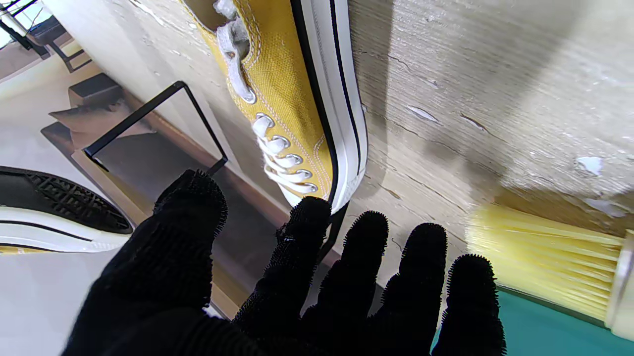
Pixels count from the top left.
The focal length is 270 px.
Given the point at [465, 157] and the point at [219, 45], return the one farther from the camera.

Given the point at [465, 157] and the point at [219, 45], the farther one from the lens is the point at [465, 157].

Given the point at [524, 323] and the point at [362, 53], return the one farther from the camera.

Given the point at [524, 323] and the point at [362, 53], the farther one from the lens is the point at [524, 323].

Given the point at [468, 166] and the point at [454, 196], return the one farther from the camera.

Given the point at [468, 166] and the point at [454, 196], the farther one from the lens is the point at [454, 196].

Need depth of the point at [508, 141] from the camera. [centimetres]

The camera is separated from the point at [508, 141] by 12.1 centimetres.

Please compute the straight-line distance between the point at [508, 141] and the point at [362, 53]. [centimetres]

From the point at [508, 141] to the point at [362, 53] it is 8.1 centimetres.

In the actual world, the point at [524, 323] is how far from the point at [468, 166], in centimetres?

The distance from the point at [524, 323] to the point at [468, 166] is 12.8 centimetres.

